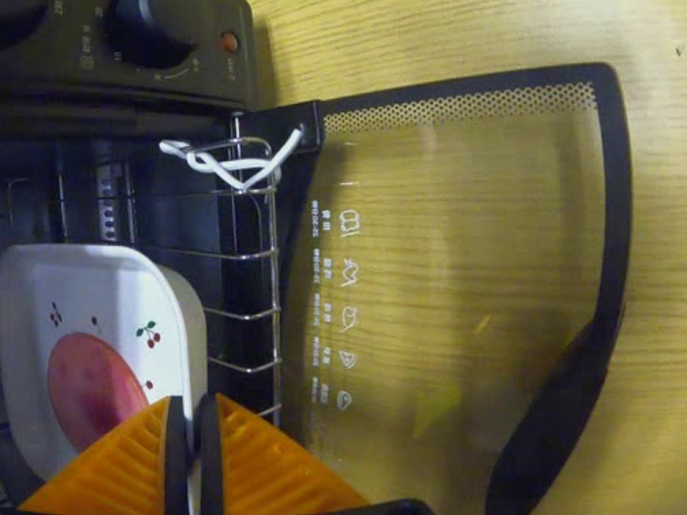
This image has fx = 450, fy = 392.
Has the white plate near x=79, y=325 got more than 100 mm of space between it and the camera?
Yep
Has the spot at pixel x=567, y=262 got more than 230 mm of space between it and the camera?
Nope
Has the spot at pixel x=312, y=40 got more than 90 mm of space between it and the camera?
Yep
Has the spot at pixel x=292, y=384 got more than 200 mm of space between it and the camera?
Yep
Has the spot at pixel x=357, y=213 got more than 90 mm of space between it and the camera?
Yep
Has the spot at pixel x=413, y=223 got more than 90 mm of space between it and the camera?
Yep
